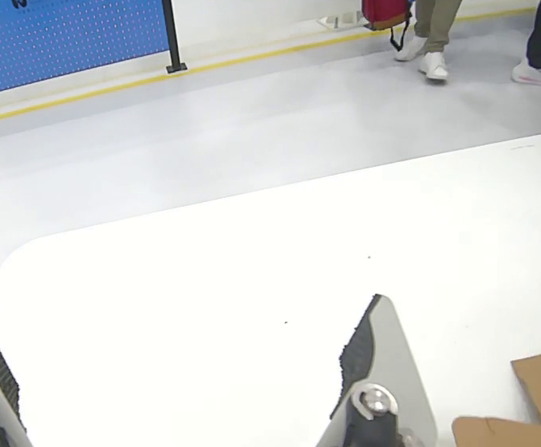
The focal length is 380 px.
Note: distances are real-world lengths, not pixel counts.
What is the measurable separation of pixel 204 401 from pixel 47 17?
8.727 ft

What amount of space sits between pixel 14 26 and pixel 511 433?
9.251 feet

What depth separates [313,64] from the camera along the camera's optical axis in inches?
101.43

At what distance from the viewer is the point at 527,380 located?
0.989 feet

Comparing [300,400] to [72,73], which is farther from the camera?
[72,73]

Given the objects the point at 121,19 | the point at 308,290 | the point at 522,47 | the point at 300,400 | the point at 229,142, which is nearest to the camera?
the point at 300,400

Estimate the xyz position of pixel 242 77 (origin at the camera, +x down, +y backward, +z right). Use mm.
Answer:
(-893, -2504, -180)

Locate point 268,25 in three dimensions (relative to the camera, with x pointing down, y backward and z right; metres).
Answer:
(-1.272, -2.715, -0.026)

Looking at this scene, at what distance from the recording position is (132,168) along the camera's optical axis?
179.7 centimetres

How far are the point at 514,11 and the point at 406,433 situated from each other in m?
3.752

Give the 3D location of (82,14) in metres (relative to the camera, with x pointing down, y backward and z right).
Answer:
(-1.274, -2.238, -1.105)

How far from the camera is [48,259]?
38.3 cm

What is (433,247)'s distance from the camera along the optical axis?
0.406 metres

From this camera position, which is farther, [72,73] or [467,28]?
[467,28]

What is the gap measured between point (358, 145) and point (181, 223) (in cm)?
156.7

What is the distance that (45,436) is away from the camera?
0.240 m

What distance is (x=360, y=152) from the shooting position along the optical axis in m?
1.850

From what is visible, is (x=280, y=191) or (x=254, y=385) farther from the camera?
(x=280, y=191)

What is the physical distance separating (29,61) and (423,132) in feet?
7.421

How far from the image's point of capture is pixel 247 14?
2621 mm

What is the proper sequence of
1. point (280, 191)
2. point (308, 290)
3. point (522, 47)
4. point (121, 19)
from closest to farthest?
point (308, 290)
point (280, 191)
point (121, 19)
point (522, 47)

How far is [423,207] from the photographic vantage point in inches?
17.75

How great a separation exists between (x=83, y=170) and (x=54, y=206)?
28.4 cm
